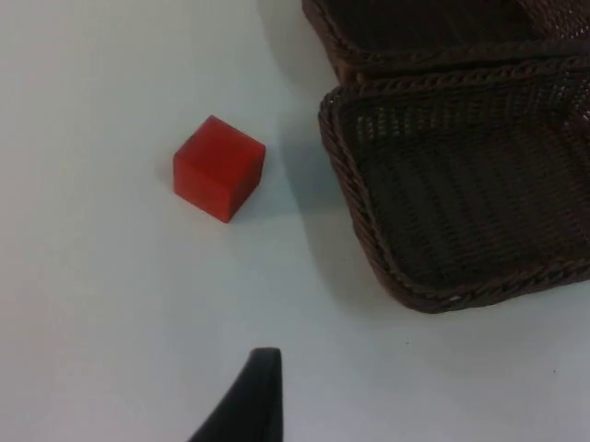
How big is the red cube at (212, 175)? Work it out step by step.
True size ≈ 6.6 cm
Edge pixels: (195, 205), (239, 130)
Apparent size = √((239 - 195)² + (205 - 130)²) = 87 px
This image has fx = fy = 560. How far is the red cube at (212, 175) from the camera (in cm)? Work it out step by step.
Depth = focal length · true size / apparent size = 560 · 6.6 / 87 = 42.5 cm
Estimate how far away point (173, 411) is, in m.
0.362
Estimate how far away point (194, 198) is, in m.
0.430
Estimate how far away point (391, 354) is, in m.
0.404
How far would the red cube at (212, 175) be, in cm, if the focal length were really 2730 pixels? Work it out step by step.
Depth = focal length · true size / apparent size = 2730 · 6.6 / 87 = 207.1 cm
